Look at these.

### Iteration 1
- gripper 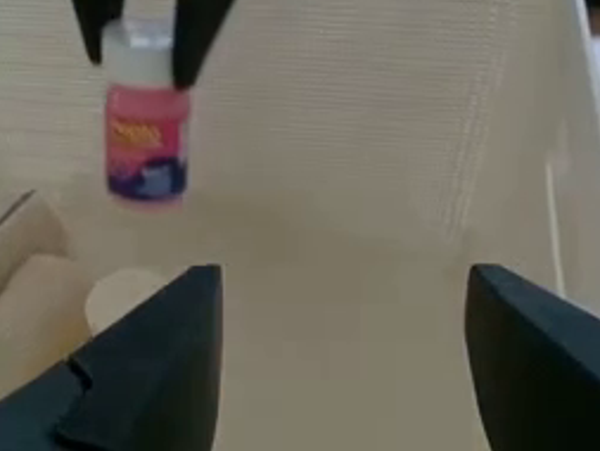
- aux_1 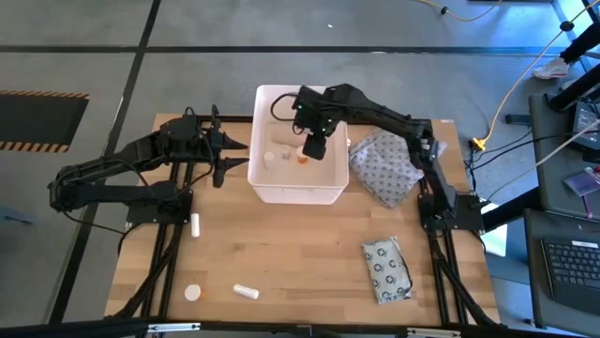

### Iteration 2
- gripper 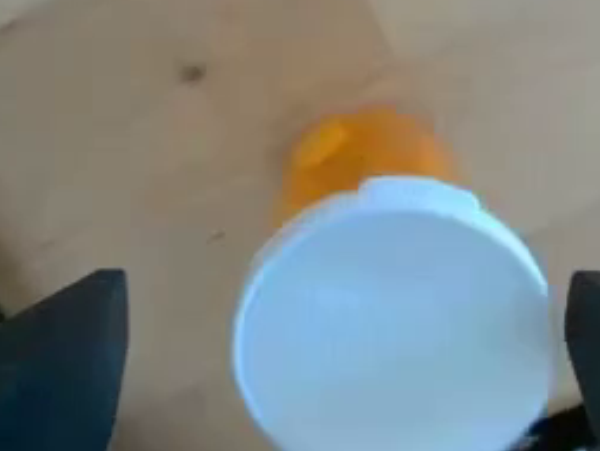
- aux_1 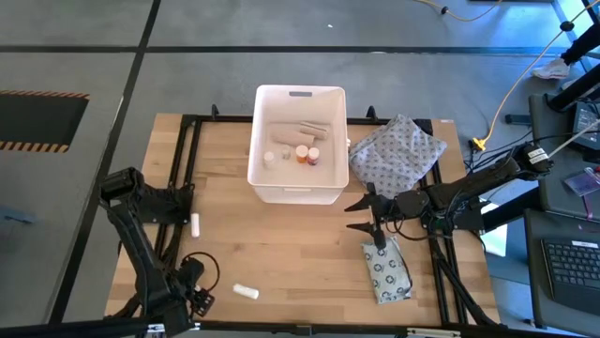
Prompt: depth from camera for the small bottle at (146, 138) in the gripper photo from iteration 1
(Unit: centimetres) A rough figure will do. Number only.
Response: 33

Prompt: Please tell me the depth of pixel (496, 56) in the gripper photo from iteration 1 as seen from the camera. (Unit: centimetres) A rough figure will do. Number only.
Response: 37

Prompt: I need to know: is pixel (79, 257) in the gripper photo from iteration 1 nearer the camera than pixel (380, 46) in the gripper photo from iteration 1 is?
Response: Nope

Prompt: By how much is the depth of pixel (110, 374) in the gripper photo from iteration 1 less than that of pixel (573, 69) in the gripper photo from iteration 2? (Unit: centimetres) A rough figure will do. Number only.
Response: 10

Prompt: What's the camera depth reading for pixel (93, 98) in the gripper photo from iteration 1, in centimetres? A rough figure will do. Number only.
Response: 44

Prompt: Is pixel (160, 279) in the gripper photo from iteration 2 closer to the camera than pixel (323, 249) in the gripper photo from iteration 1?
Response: Yep

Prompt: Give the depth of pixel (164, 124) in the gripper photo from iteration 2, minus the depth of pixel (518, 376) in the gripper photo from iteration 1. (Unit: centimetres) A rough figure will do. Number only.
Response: 9

